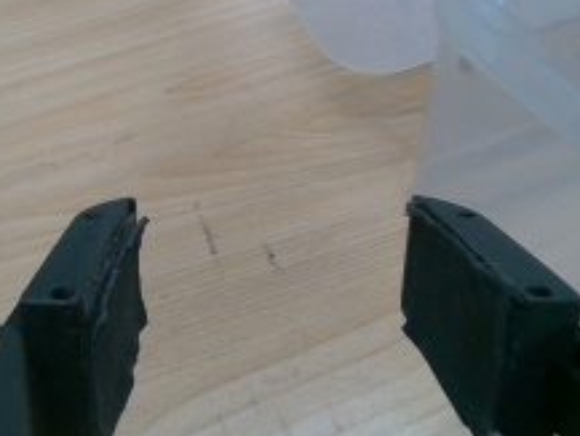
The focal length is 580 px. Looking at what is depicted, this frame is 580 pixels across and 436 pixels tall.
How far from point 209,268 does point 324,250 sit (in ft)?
0.154

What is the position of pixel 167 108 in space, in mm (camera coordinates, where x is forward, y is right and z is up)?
(291, -63, 56)

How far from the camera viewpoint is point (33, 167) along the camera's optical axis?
0.266m

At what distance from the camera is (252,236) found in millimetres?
241

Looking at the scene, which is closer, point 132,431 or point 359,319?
point 132,431

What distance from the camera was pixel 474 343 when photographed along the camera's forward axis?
0.085m

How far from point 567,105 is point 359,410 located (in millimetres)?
112

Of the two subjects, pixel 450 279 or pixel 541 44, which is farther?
pixel 541 44

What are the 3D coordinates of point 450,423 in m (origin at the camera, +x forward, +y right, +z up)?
(0.196, 0.051, -0.066)

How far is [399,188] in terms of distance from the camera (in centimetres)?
25.8

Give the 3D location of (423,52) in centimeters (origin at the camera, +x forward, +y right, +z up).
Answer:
(27.0, 5.9, 7.5)

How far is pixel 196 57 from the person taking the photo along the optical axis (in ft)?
1.040

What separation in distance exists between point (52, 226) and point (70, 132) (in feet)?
0.195

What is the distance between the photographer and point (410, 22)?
266 millimetres

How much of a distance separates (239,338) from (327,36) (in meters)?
0.144

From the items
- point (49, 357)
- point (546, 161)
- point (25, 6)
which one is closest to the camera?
point (49, 357)

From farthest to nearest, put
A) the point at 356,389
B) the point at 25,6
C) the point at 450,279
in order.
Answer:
the point at 25,6
the point at 356,389
the point at 450,279

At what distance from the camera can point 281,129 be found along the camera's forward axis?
0.281 metres

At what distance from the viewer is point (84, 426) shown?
2.88 inches

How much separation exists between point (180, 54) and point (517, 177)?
0.203 meters

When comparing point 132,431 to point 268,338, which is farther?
point 268,338

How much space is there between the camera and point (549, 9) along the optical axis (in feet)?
0.537

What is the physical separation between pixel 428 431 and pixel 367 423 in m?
0.019
